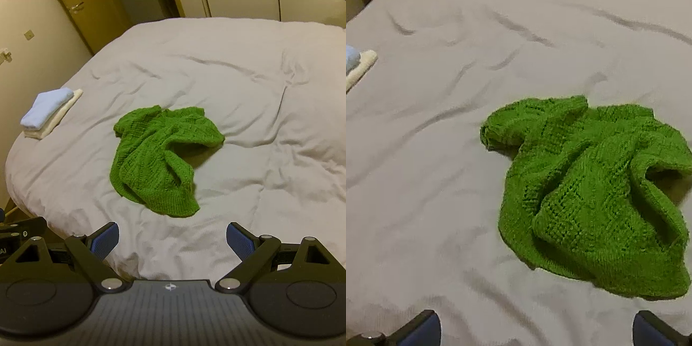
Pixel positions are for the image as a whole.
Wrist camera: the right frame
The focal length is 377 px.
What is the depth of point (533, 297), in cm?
41.6
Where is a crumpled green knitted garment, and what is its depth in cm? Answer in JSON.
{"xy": [590, 197], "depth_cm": 43.5}
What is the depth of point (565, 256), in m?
0.439
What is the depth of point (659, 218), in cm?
41.8
